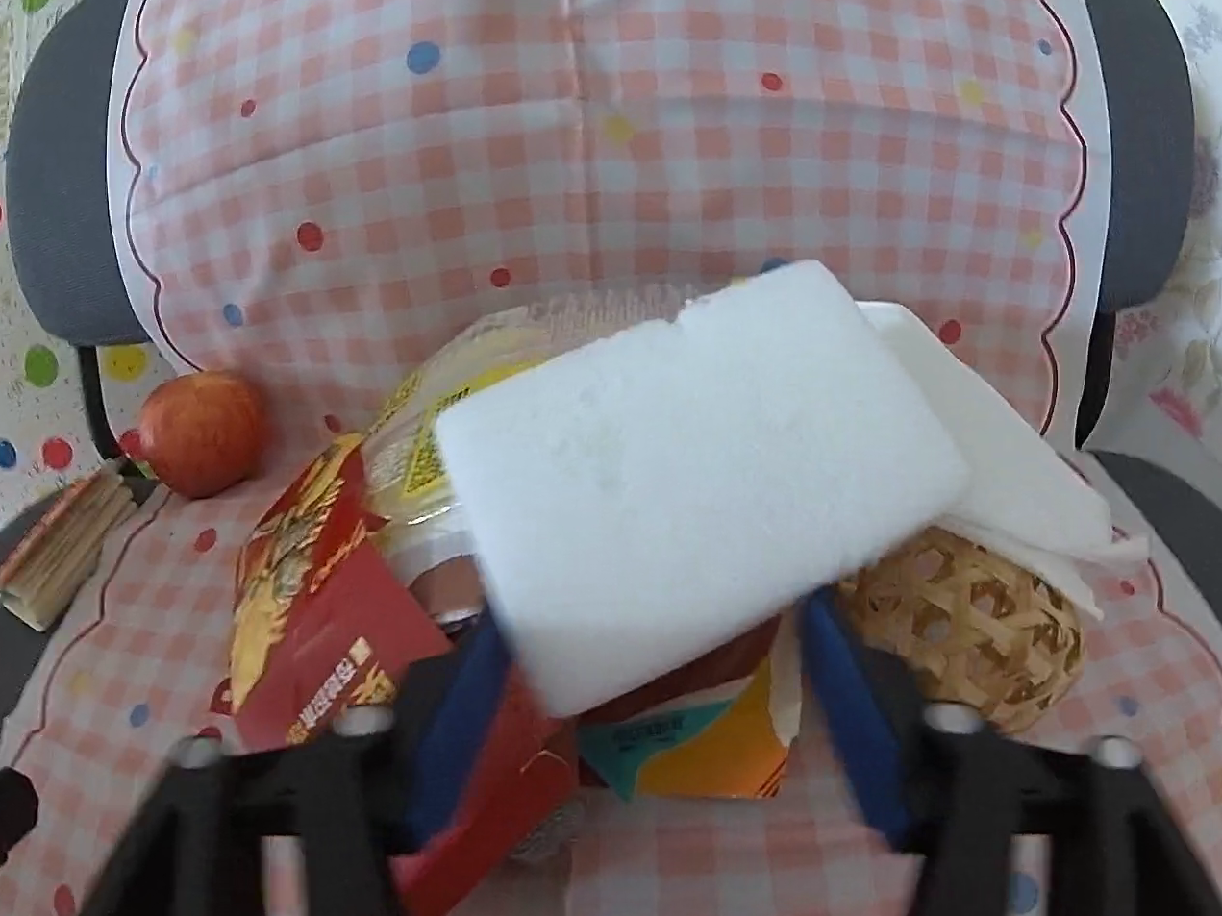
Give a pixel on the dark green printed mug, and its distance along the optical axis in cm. Not in this picture.
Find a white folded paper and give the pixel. [1011, 458]
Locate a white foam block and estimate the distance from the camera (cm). [694, 477], 11.0 cm
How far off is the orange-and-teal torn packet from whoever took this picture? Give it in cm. 14.7 cm.
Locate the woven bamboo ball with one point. [963, 631]
